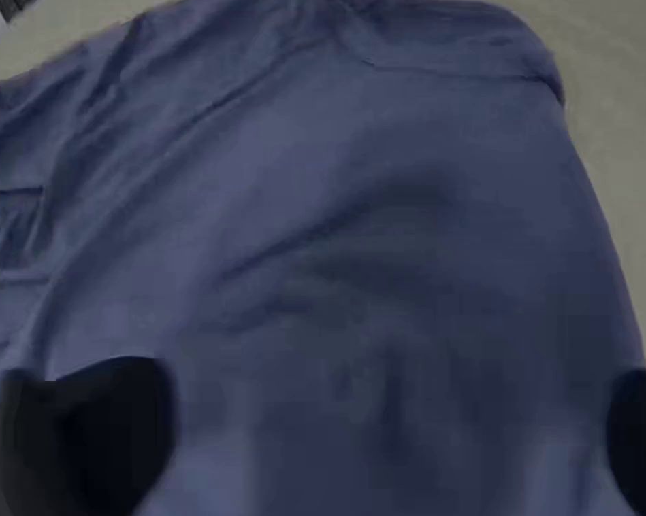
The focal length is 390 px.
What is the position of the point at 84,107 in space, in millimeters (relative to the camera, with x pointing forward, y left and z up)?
(206, 156, 86)

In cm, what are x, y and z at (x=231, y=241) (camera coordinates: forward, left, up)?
(15.5, 3.7, 0.6)

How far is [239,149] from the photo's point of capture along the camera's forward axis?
174 mm

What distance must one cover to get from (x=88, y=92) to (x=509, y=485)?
29.6cm

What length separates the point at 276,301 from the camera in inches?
5.61

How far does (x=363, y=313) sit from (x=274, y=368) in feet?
0.120

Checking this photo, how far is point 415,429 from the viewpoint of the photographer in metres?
0.117

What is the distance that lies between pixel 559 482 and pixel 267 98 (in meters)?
0.209

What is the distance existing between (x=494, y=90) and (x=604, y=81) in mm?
83

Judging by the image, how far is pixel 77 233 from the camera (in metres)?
0.166

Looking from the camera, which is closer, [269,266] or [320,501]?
[320,501]

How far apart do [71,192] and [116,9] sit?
192 millimetres

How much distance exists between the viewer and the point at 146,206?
16.9cm

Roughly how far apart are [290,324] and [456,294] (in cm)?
6.0

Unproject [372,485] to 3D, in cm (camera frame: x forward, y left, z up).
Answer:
(11.2, -1.2, -7.4)

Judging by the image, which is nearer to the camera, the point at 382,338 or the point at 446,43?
the point at 382,338

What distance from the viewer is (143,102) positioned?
0.198m

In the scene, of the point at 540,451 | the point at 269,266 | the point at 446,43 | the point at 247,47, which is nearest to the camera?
the point at 540,451

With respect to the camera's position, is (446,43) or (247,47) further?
(247,47)

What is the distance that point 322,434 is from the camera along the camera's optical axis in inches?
4.76

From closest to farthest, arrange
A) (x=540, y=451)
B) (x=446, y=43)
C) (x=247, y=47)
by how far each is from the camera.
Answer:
1. (x=540, y=451)
2. (x=446, y=43)
3. (x=247, y=47)

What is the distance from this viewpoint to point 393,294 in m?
0.138

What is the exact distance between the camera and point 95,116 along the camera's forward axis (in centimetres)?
20.1
